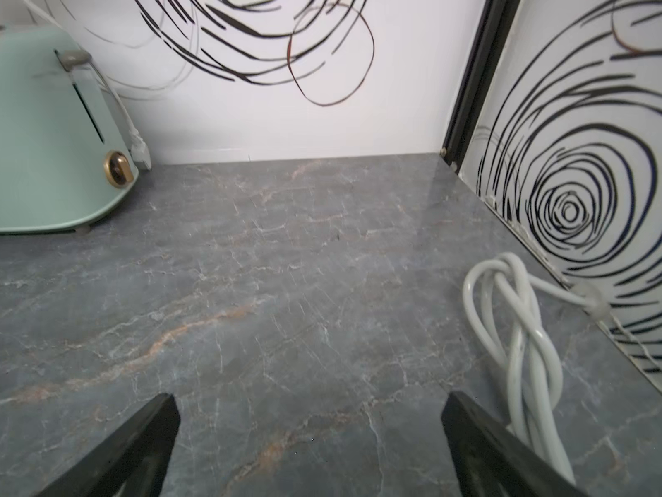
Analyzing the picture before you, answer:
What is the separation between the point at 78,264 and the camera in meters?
0.253

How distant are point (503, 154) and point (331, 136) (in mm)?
249

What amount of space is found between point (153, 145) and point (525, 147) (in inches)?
20.99

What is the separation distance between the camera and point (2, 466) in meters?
0.143

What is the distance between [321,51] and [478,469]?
0.442 meters

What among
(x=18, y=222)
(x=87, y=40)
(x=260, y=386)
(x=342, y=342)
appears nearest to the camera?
(x=260, y=386)

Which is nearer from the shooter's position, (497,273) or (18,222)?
(497,273)

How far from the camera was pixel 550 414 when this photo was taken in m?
0.153

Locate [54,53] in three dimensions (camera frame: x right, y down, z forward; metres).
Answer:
(-0.242, -0.159, 0.225)

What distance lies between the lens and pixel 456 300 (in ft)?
0.804

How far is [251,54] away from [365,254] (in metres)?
0.310

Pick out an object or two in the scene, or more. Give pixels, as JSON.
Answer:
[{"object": "coiled white cord", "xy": [524, 327]}]

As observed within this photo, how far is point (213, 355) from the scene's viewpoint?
0.197 metres

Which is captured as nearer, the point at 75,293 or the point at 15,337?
the point at 15,337

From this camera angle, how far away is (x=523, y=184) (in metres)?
0.372

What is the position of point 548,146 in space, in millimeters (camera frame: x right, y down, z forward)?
(248, -109, 337)

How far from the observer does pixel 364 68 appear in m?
0.406

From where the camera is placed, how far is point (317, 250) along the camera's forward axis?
0.283 m
